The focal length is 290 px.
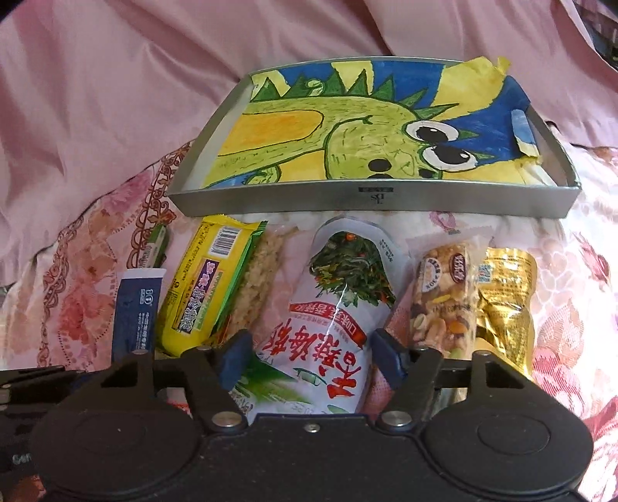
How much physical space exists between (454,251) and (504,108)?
0.233 meters

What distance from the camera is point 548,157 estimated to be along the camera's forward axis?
0.182 m

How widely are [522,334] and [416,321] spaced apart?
0.074 meters

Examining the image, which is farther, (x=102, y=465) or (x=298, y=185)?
(x=298, y=185)

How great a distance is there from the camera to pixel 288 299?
19.4cm

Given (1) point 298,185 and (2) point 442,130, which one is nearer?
(1) point 298,185

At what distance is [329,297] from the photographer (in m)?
0.142

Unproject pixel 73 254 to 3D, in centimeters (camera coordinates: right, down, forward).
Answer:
(-29.9, -1.5, 27.0)

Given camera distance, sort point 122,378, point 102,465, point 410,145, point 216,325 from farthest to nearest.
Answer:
point 410,145, point 216,325, point 122,378, point 102,465

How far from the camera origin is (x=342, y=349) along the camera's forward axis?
0.410 feet

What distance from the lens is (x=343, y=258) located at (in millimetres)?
158

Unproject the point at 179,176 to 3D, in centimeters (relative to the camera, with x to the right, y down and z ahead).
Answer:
(-13.0, -8.8, 25.1)

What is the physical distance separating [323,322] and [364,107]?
0.879ft

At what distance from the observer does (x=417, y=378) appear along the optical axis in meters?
0.073

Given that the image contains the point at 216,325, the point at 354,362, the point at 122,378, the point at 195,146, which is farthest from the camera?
the point at 195,146

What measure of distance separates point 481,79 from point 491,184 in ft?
0.737

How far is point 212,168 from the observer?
0.290m

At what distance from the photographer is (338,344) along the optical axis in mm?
126

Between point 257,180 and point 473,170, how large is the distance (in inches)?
7.79

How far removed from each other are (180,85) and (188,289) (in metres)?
0.363

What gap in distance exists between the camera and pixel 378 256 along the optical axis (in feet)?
0.559

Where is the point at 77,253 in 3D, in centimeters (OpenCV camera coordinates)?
(-28.7, -1.7, 26.8)
